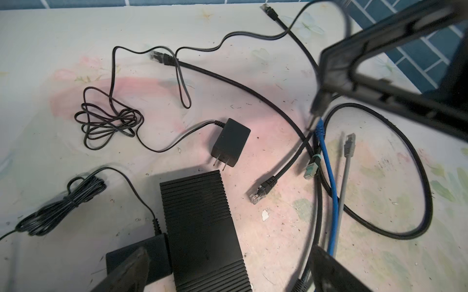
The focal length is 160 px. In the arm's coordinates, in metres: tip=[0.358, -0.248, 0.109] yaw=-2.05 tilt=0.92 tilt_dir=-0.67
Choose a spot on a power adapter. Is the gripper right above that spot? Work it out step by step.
Power adapter: pixel (228, 147)
Spot straight below the gripper: (208, 248)
Error right in the picture ≈ 0.021 m
Error up in the picture ≈ 0.105 m
Picture right, in the arm's axes = (cos(yaw), sin(yaw)) = (cos(-2.05), sin(-2.05)) = (-0.461, -0.887)
Picture up, in the arm's axes = (-sin(yaw), cos(yaw)) = (0.887, -0.461)
Move = error right × picture right + error up × picture up = 0.021 × (-0.461, -0.887) + 0.105 × (0.887, -0.461) = (0.083, -0.067) m
New position = tip + move = (0.358, -0.248) + (0.083, -0.067) = (0.441, -0.315) m
Distance to move = √(0.083² + (-0.067)²) = 0.107 m
Lined up (within 0.02 m)? 0.107 ≥ 0.02, so no
